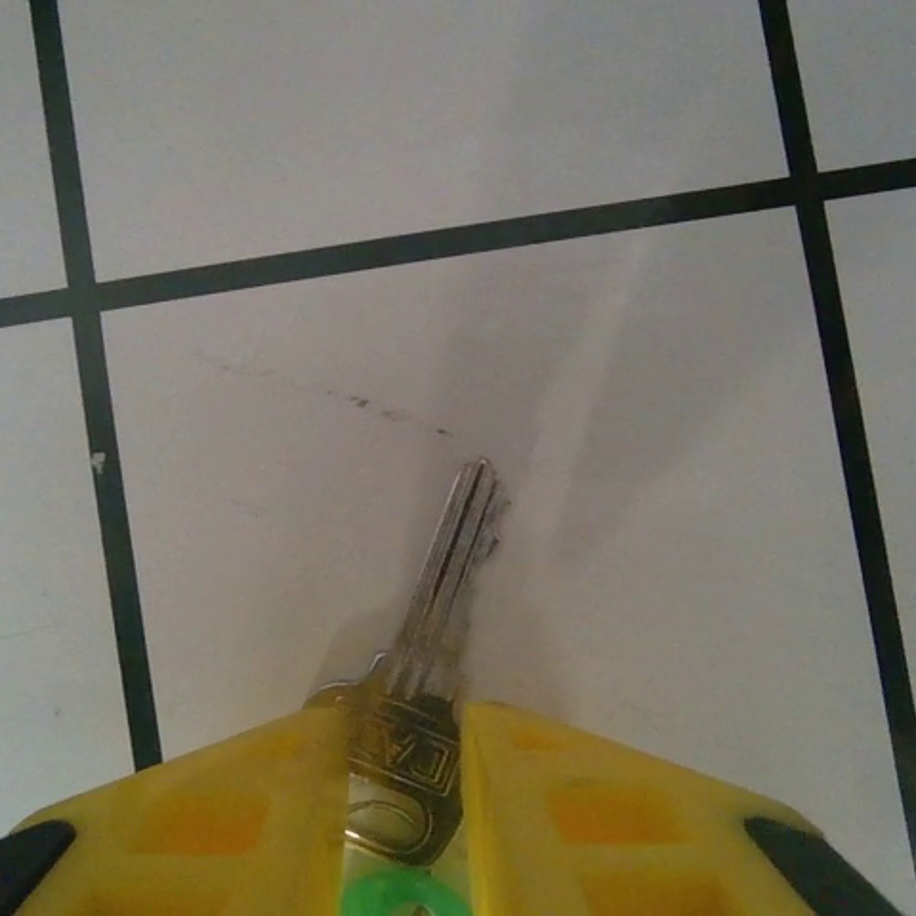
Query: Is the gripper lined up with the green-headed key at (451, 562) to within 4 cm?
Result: yes
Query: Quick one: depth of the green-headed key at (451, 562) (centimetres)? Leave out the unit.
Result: 10.0
